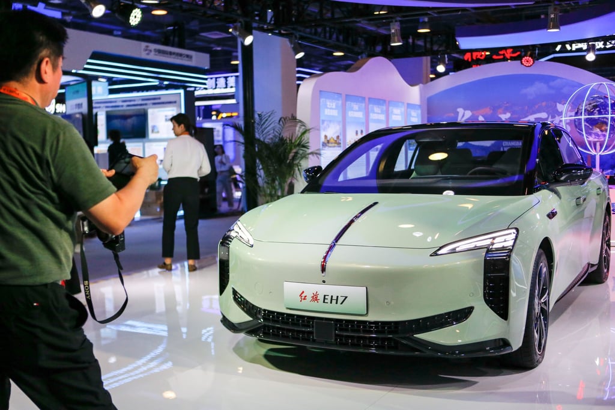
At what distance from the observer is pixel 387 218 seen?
3490 millimetres

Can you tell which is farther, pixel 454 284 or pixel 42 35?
pixel 454 284

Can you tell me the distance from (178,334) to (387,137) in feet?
6.30

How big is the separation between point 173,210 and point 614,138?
9146 millimetres

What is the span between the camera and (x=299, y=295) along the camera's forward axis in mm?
3295

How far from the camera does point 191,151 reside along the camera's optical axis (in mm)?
6883

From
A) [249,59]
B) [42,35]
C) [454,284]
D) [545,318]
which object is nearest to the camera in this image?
[42,35]

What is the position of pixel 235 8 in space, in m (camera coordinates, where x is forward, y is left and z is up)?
(11.83, 1.24, 3.37)

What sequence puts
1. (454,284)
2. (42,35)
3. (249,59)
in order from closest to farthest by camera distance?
(42,35)
(454,284)
(249,59)

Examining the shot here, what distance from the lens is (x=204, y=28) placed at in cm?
1806

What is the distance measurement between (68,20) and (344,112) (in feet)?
20.8

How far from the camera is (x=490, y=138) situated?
423 centimetres

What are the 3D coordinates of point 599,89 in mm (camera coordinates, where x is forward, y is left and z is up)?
(13234, -5608, 2208)

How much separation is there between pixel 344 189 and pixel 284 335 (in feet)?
3.87

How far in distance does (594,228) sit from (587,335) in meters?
1.21

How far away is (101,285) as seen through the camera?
639cm

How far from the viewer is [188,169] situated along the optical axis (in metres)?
6.90

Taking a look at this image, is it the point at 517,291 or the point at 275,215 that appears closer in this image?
the point at 517,291

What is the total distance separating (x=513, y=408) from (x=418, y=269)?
75 centimetres

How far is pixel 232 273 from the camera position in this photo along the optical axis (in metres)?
3.63

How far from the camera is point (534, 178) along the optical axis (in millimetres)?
3895

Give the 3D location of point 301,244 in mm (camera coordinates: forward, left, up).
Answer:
(3404, 31, -197)
